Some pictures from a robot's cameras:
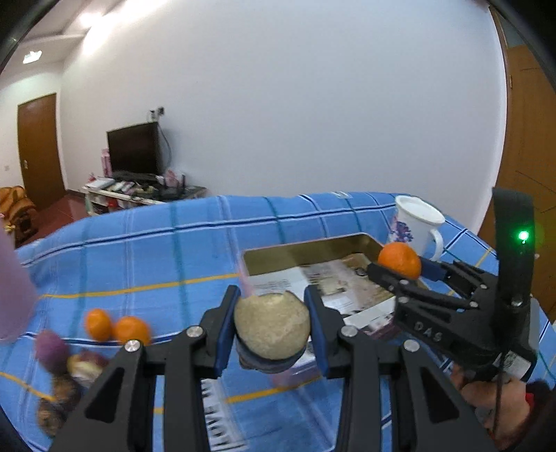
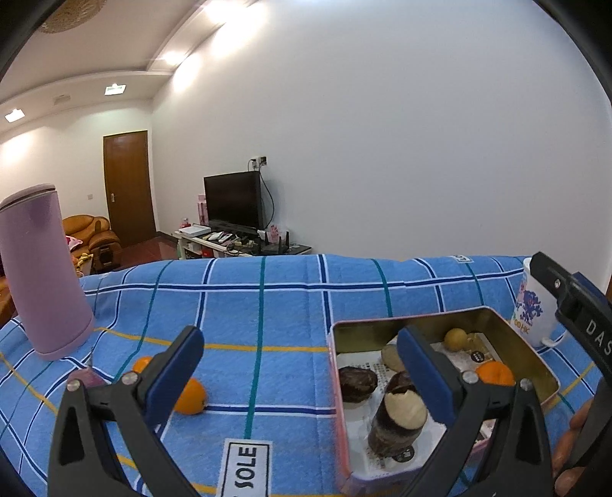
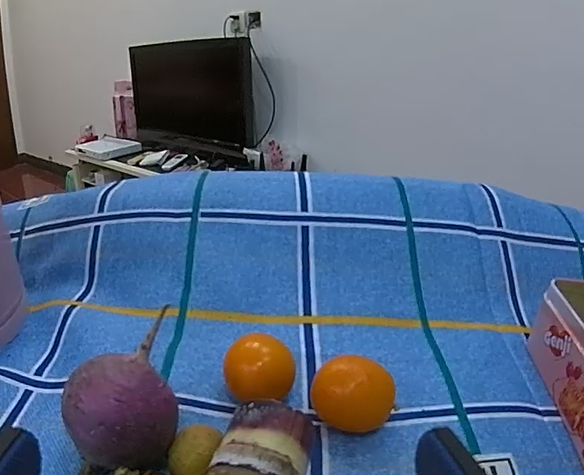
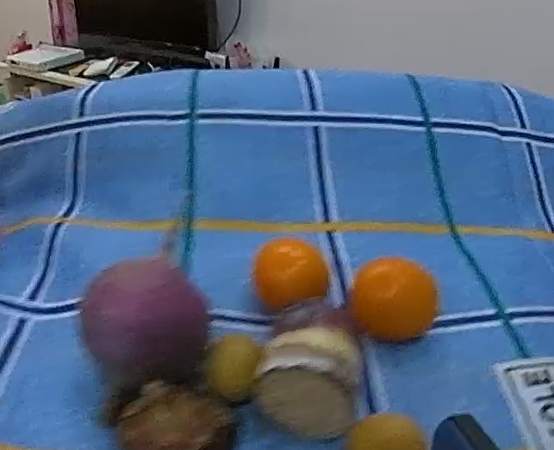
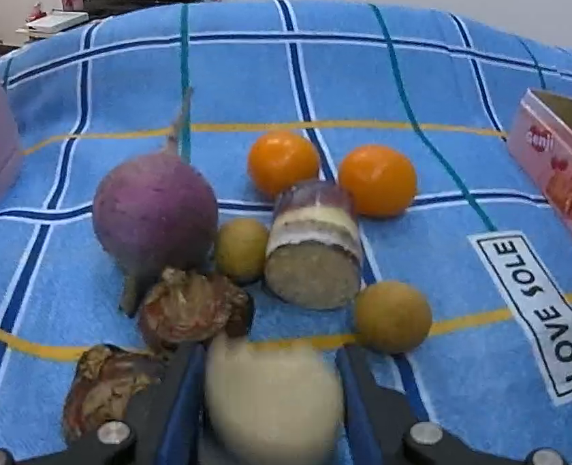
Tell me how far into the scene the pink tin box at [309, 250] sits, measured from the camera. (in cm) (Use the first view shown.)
28.4 cm
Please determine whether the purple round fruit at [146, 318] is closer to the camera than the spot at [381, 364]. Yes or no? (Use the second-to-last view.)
yes
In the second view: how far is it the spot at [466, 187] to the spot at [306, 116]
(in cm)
108.5 cm
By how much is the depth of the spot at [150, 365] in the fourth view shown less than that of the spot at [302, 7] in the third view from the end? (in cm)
138.3 cm
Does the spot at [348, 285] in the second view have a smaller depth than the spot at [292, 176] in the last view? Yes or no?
no
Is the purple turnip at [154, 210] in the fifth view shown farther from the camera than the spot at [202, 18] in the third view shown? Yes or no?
no
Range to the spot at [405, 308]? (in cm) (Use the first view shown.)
11.2 cm
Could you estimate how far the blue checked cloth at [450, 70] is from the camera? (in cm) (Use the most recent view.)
30.5 cm
